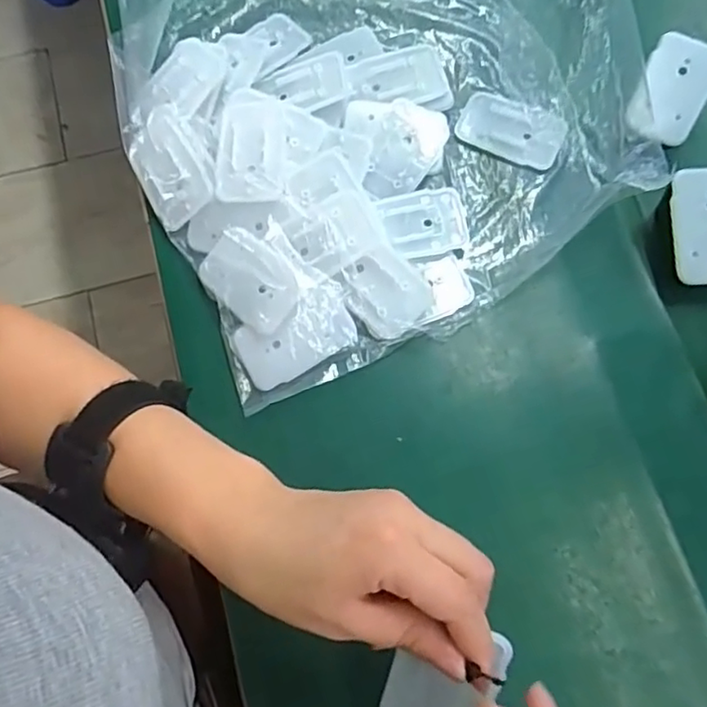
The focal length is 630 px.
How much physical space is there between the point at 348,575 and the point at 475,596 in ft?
0.17

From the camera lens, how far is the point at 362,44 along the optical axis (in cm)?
43.5

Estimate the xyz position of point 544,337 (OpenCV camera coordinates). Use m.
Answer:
(0.116, -0.010, 0.381)

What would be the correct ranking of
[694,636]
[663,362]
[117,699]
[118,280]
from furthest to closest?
[118,280] > [663,362] > [694,636] > [117,699]

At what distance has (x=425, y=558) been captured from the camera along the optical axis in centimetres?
24.8

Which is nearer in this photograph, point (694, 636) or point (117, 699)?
point (117, 699)

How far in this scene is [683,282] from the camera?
1.232 feet

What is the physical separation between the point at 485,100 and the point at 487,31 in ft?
0.20

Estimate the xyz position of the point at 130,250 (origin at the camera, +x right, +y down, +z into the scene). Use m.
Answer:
(-0.415, -0.192, 1.165)

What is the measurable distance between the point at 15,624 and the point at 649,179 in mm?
379

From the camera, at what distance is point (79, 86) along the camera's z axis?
1.25 meters

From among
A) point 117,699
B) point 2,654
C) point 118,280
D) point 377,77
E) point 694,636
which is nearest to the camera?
point 2,654

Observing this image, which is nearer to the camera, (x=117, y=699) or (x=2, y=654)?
(x=2, y=654)

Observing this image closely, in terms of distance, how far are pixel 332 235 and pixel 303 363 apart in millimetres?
78

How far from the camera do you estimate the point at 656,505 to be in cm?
35.2

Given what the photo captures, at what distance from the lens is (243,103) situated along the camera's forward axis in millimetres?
405

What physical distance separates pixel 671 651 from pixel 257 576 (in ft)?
0.73

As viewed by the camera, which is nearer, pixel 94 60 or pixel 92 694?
pixel 92 694

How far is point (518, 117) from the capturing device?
0.42 metres

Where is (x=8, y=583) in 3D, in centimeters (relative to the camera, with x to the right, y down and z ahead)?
(-11.4, 7.6, 20.7)

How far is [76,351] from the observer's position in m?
0.33

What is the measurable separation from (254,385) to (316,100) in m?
0.19

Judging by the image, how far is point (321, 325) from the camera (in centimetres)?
36.8
